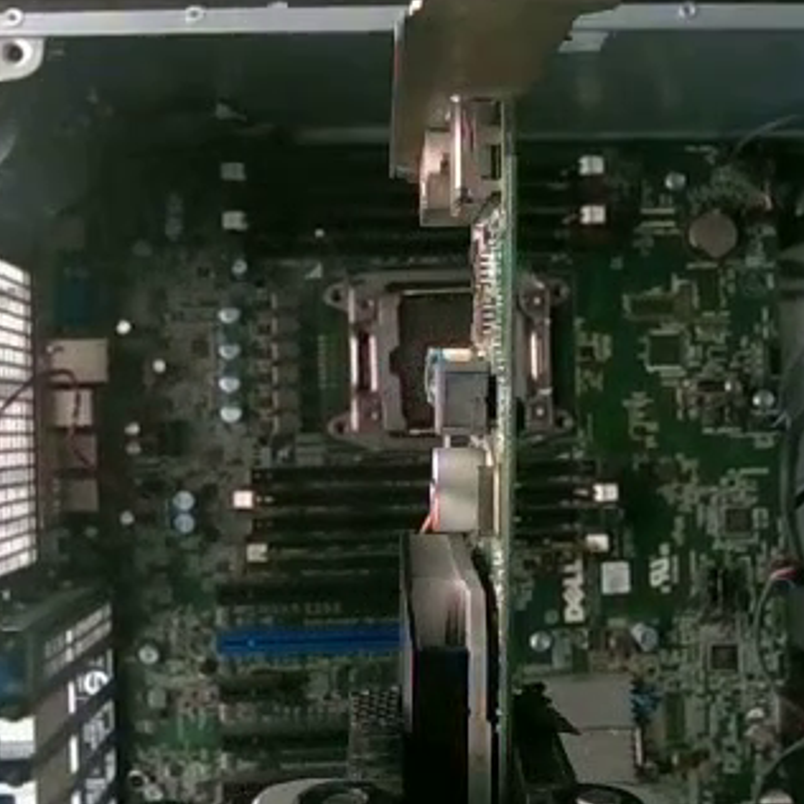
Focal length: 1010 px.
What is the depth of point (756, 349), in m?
0.431
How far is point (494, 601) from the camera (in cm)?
14.0
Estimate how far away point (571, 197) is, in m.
0.423
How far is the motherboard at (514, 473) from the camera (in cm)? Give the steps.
Actual size ~ 28.3 cm
Edge pixels: (103, 476), (773, 472)
Size in pixels = sqrt((773 - 103)**2 + (476 - 472)**2) = 670 px
Depth = focal length * actual size / size in pixels = 1010 * 28.3 / 670 = 42.7 cm
